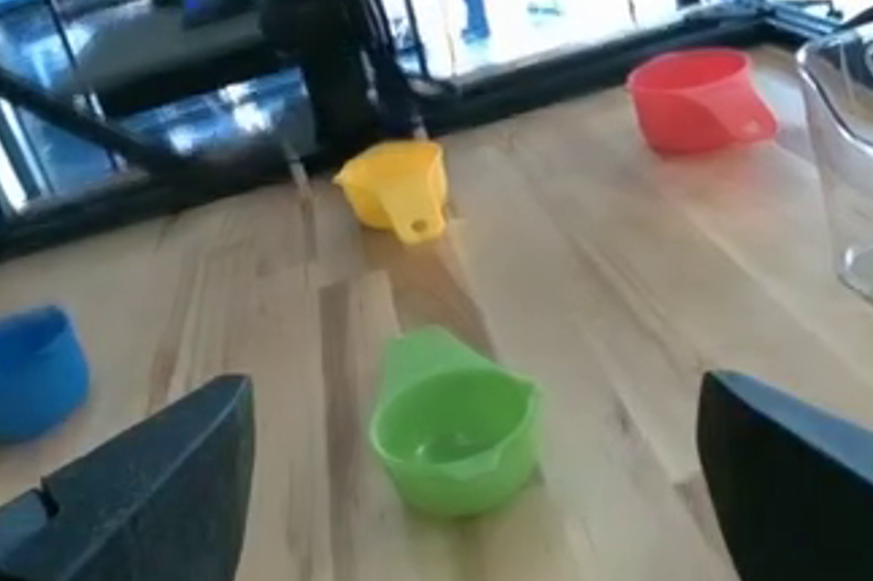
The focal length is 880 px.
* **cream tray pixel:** Not in this picture
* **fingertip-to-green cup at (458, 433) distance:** 27.5 centimeters
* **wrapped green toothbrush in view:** No
